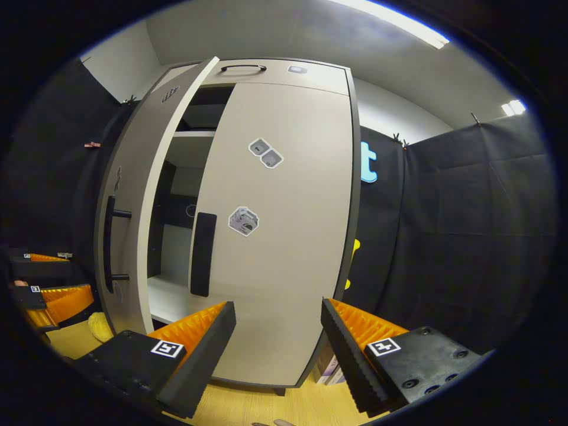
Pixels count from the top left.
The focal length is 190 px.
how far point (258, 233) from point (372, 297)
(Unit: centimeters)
Approximately 97.1 centimeters.

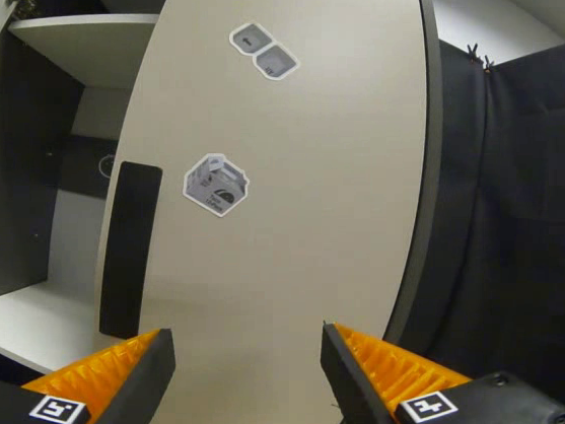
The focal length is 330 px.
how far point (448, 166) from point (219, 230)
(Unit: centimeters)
Approximately 92.2 centimeters.

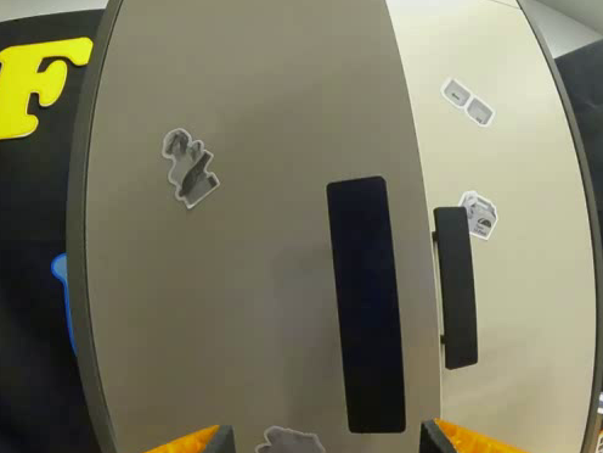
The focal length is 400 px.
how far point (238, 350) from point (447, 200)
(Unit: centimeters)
Approximately 21.5 centimeters.

